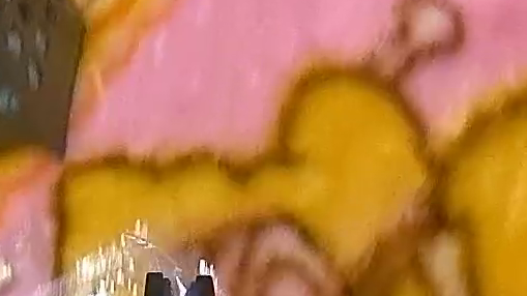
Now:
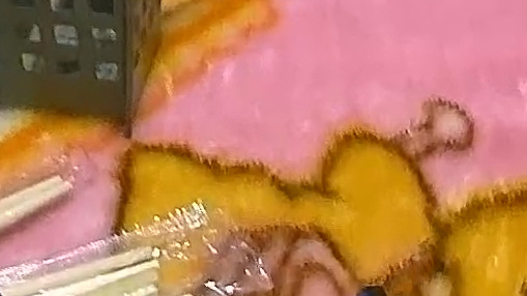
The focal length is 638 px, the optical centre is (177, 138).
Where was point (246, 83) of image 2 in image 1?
[182, 49]
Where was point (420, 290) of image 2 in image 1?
[419, 261]
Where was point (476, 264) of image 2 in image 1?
[493, 203]
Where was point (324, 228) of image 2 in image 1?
[290, 209]
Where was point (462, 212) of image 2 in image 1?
[463, 136]
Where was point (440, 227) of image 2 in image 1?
[437, 165]
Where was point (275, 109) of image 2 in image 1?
[216, 71]
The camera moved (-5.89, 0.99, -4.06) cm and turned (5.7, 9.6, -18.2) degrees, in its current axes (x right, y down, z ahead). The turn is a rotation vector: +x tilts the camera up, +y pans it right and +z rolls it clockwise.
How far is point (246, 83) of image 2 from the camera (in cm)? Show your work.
Same point in image 1: (182, 49)
Lens distortion: small
Without the rotation = (182, 49) rotated by (-5.7, -9.6, 18.2) degrees = (94, 101)
Parallax in x = 94 - 246 = -152 px
Pixels from centre = 94 - 177 = -83 px
Depth = (focal length × move right - pixels from centre × move ahead) / parallax = (638 × (-5.89) - (-83) × (-4.06)) / (-152) = (-3757.82 - 336.98) / (-152) = -4094.8 / (-152) = 26.9 cm
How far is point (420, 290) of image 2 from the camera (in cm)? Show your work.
Same point in image 1: (419, 261)
Lens distortion: too large to triangulate
Depth by eye ≈ 19.5 cm
